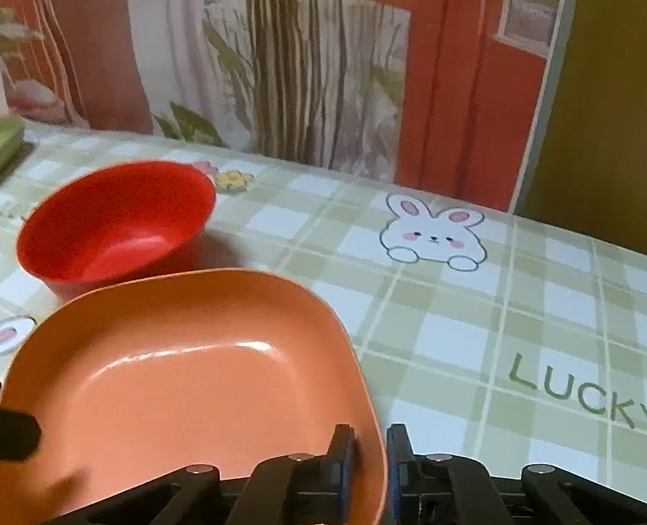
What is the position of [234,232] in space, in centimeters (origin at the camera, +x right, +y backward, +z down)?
(-5.9, -30.7, -2.1)

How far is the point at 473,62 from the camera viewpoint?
31.6cm

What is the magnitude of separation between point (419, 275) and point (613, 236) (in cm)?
20.6

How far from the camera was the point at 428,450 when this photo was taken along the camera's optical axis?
0.601ft

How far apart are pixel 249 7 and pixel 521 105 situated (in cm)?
23.5

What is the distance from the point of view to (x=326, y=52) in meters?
0.363

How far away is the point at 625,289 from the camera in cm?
27.5

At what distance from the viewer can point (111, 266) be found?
270 mm

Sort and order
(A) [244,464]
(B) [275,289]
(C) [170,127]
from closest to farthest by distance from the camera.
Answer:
(A) [244,464] < (B) [275,289] < (C) [170,127]

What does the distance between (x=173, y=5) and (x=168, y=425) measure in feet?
1.245

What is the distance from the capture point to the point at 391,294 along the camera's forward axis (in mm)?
262

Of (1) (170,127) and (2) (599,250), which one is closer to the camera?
(2) (599,250)

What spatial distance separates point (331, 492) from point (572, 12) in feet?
1.098

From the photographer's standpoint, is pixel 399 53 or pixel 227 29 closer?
pixel 399 53

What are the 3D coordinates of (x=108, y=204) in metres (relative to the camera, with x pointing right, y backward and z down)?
(-0.138, -0.278, -0.040)

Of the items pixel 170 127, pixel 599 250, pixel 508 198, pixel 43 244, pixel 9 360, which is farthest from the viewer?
pixel 170 127

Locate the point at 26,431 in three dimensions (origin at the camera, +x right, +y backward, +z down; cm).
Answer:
(-10.0, -12.6, 5.1)

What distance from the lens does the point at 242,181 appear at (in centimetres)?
36.3

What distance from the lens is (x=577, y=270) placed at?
289mm

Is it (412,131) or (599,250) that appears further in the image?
(412,131)

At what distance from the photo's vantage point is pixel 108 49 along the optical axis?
1.423 feet

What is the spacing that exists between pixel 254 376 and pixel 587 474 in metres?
0.152
